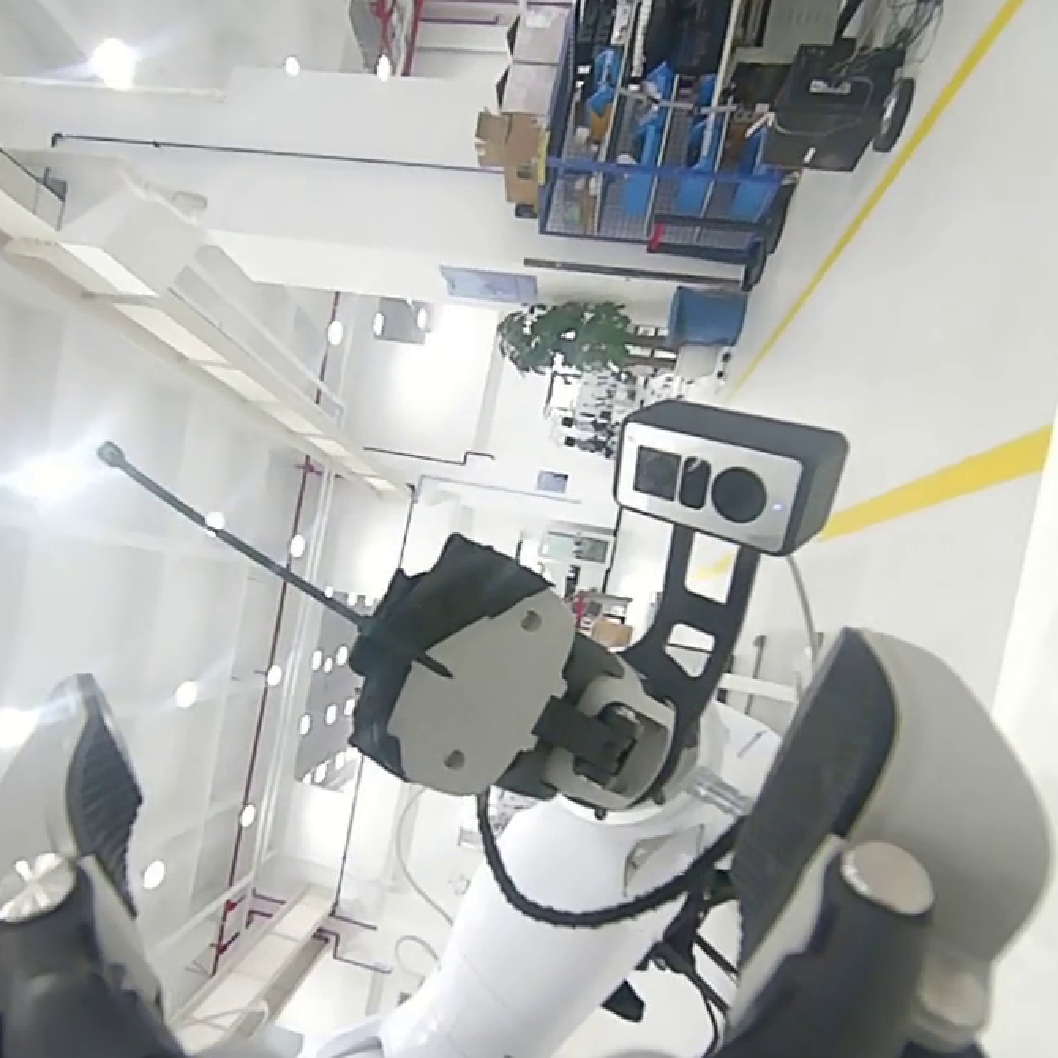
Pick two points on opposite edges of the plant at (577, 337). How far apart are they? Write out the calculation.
Physical size ≈ 108.0 cm
Edges: (499, 337), (635, 337)
Apparent size = 635 − 499 = 136 px
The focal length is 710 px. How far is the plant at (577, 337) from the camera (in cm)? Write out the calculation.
Distance = focal length × physical size / apparent size = 710 × 108.0 / 136 = 563.8 cm
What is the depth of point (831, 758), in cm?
8.3
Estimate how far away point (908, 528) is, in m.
2.059
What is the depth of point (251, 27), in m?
5.767
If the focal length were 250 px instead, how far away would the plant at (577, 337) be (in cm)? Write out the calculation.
Distance = focal length × physical size / apparent size = 250 × 108.0 / 136 = 198.5 cm
